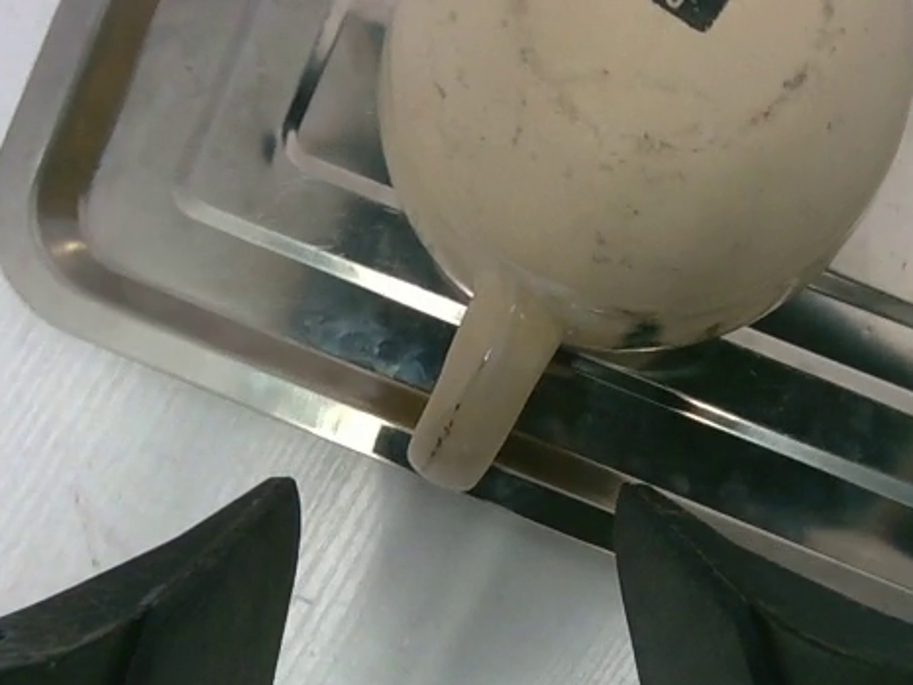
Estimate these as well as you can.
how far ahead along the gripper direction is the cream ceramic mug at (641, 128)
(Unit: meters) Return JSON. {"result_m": 0.03}
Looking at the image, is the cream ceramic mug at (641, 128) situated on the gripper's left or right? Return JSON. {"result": "right"}
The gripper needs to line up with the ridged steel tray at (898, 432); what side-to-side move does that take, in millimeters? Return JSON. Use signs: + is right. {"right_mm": 113}
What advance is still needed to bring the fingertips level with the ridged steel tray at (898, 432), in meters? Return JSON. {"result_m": 0.04}
